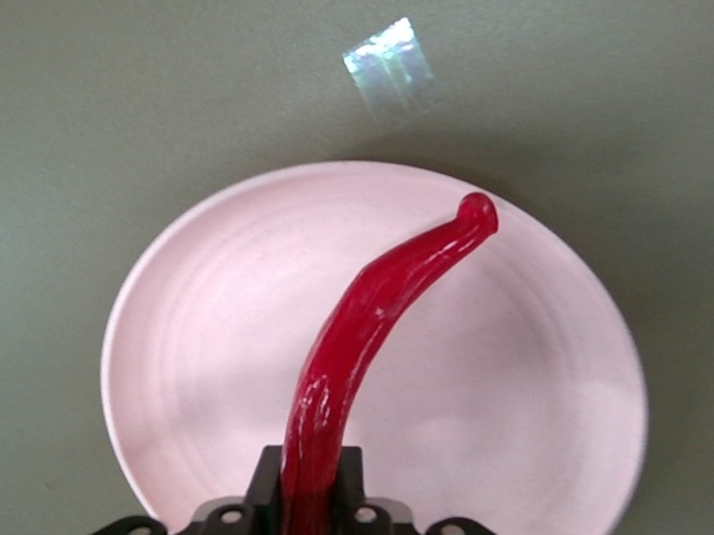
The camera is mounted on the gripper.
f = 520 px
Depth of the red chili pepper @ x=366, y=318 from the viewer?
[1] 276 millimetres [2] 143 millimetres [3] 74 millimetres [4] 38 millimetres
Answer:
2
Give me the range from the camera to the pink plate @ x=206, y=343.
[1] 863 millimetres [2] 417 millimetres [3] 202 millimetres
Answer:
3
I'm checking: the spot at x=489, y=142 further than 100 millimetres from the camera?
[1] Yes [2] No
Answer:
1
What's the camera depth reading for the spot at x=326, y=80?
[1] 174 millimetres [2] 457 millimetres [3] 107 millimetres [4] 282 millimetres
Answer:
1
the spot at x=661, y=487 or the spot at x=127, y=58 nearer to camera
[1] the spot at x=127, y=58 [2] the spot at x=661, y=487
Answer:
1
